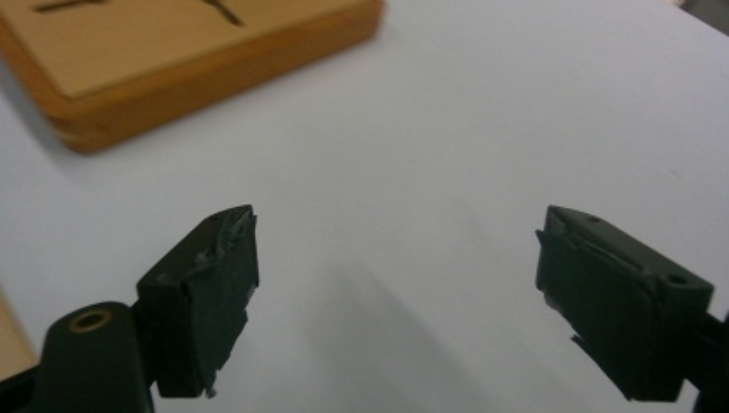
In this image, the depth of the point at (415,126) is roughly 19.4 cm.
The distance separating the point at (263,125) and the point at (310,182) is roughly 3.7 cm.
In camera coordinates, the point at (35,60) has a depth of 15.7 cm.
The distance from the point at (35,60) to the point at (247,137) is 9.1 cm.
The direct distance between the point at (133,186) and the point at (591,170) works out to 21.9 cm.
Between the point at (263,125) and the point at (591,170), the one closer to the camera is the point at (263,125).
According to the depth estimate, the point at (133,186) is 14.5 cm from the camera.
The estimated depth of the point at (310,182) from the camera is 16.3 cm.
